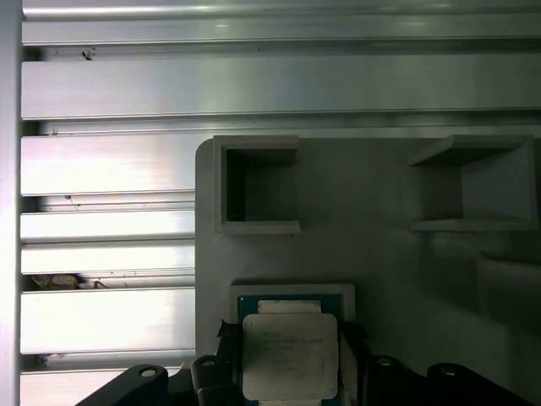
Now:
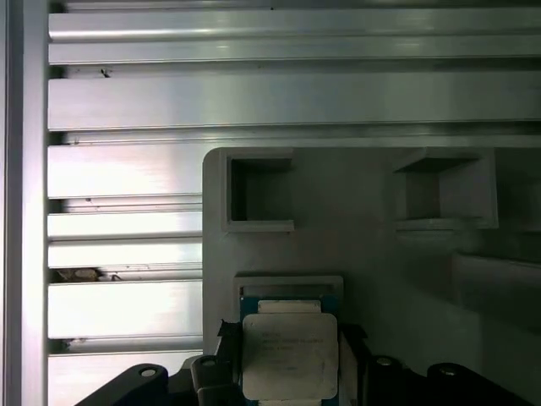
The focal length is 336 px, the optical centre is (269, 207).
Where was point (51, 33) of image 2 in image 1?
[25, 10]
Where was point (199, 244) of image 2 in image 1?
[192, 247]
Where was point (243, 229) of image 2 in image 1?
[241, 231]
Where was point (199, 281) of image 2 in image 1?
[192, 288]
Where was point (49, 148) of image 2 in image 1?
[23, 139]
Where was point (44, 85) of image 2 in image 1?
[17, 68]
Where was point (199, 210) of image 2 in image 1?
[192, 209]
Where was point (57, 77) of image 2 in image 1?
[32, 60]
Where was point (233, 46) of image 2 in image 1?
[229, 26]
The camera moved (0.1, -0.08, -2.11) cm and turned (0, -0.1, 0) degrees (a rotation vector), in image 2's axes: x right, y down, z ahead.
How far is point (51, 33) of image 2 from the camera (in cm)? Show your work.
In image 1: (25, 10)
Lens distortion: small
Corrected for the turn = (25, 10) rotated by (0, 0.1, 0) degrees = (26, 10)
Parallax in x = 26 - 51 = -25 px
Pixels from centre = 26 - 269 = -243 px
Depth = (focal length * move right - pixels from centre * move ahead) / parallax = (336 * 0.1 - (-243) * (-2.11)) / (-25) = (33.6 - 512.73) / (-25) = -479.13 / (-25) = 19.2 cm
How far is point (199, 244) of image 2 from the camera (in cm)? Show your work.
In image 1: (192, 247)
Lens distortion: small
Corrected for the turn = (192, 247) rotated by (0, 0.1, 0) degrees = (193, 247)
Parallax in x = 193 - 199 = -6 px, too small to triangulate
Depth ~ 19.1 cm
